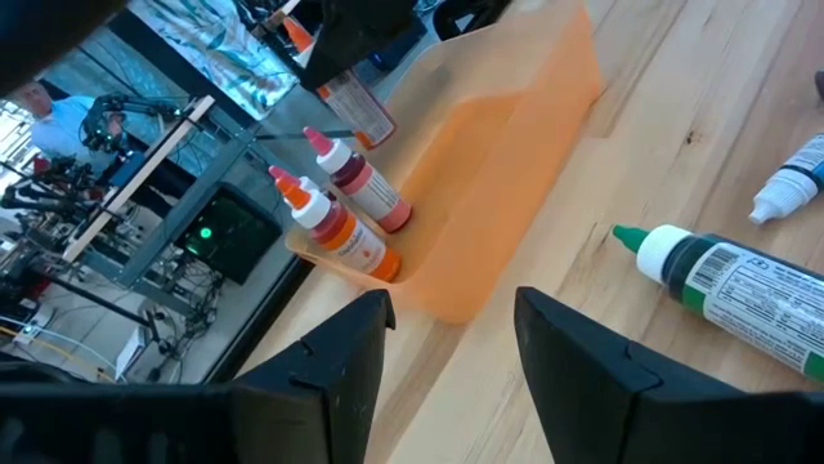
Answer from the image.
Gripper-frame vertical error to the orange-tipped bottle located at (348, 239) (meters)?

0.053 m down.

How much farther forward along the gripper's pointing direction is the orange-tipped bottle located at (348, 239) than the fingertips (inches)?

7.7 in.

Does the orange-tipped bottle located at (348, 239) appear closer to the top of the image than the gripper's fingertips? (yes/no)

Yes.

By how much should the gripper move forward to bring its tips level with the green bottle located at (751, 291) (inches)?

1.6 in.

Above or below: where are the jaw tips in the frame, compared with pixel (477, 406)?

Above.

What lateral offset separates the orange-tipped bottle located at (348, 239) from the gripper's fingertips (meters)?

0.060 m left.

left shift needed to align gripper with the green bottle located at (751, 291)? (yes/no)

No.

